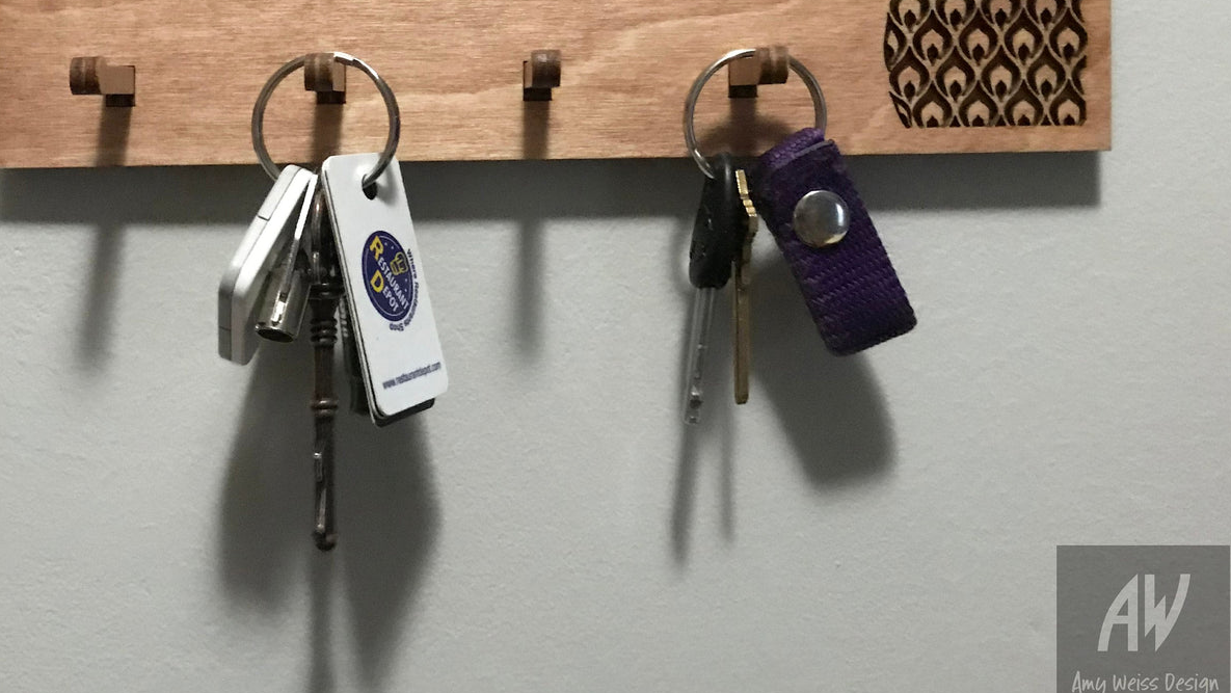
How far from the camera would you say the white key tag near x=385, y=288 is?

Its depth is about 348mm.

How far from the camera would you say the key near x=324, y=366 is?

Its depth is about 351mm.

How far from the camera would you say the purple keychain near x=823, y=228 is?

Its depth is about 356mm.

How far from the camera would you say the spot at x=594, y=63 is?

Its depth is about 368mm.

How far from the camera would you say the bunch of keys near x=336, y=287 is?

Its depth is about 352mm.

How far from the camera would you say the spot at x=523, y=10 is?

Its depth is about 368mm.

